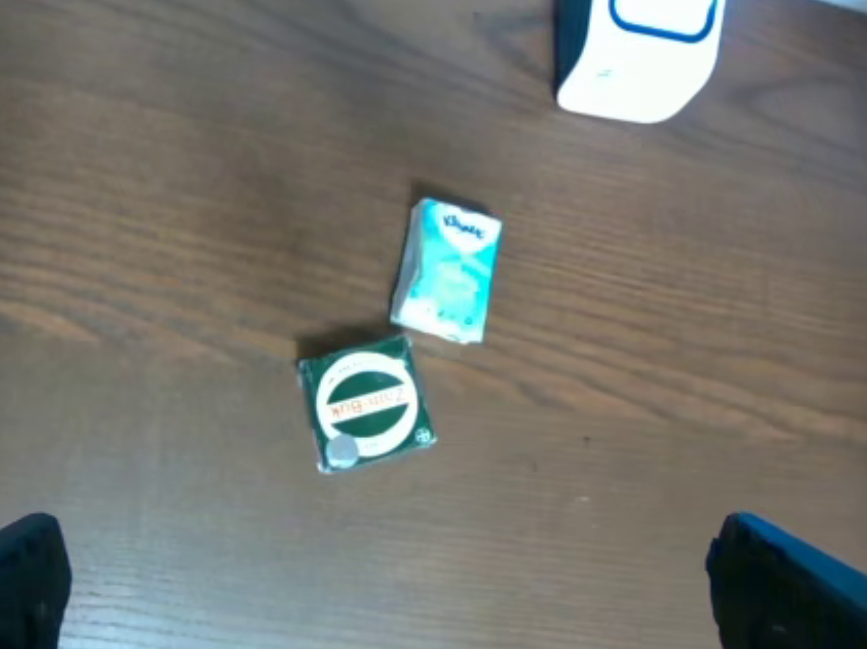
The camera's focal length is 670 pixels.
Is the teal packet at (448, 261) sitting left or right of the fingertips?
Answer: My answer: right.
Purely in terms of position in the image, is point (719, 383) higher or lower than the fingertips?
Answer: In the image, point (719, 383) appears higher than the fingertips.
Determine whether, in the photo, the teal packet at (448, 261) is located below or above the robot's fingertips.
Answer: In the photo, the teal packet at (448, 261) is above the robot's fingertips.
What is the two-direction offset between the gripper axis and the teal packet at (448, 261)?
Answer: Go 1.5 in right and 2.6 in down.
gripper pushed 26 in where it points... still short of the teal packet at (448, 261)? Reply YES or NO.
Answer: NO
